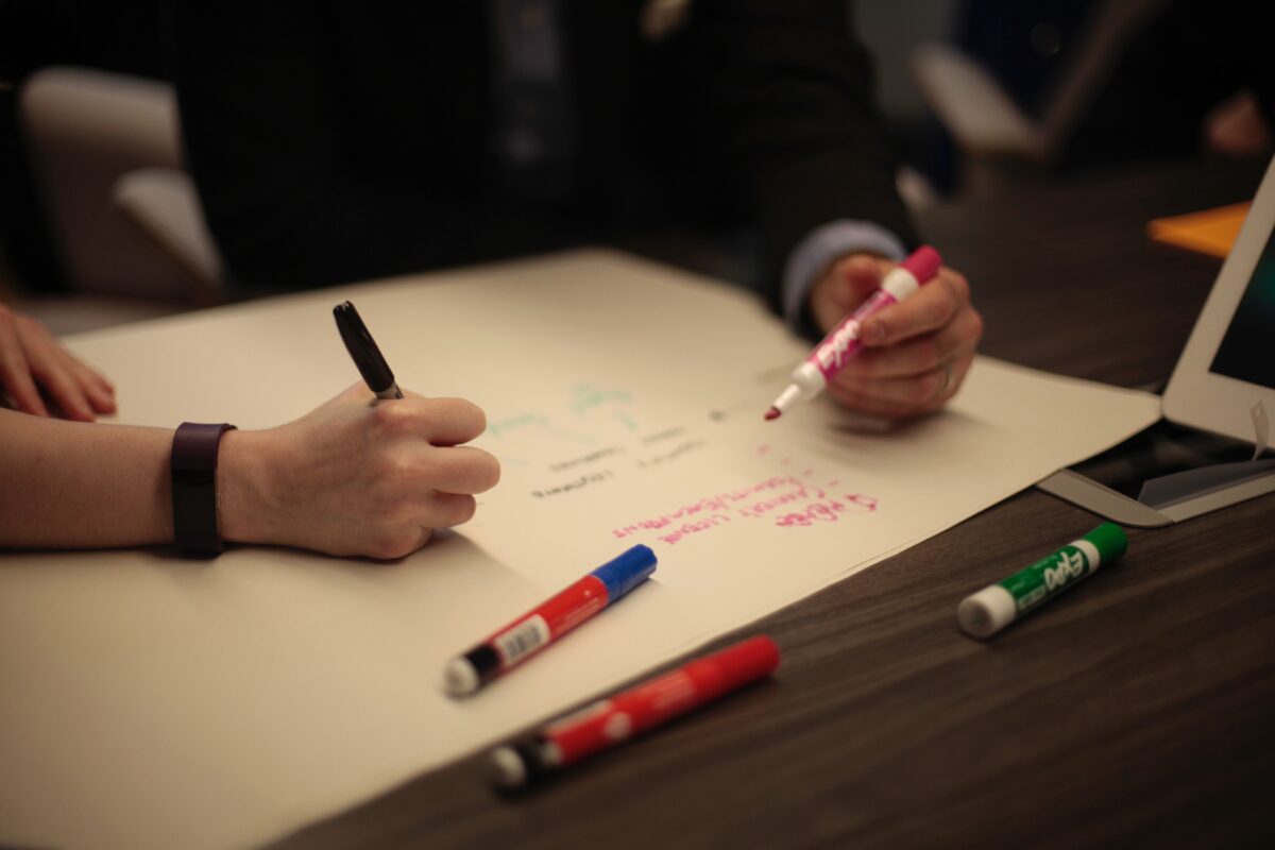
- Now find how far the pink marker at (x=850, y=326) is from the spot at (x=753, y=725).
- 24.6 cm
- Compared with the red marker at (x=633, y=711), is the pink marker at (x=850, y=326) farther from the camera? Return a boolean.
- true
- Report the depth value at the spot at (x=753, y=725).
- 48.5 cm
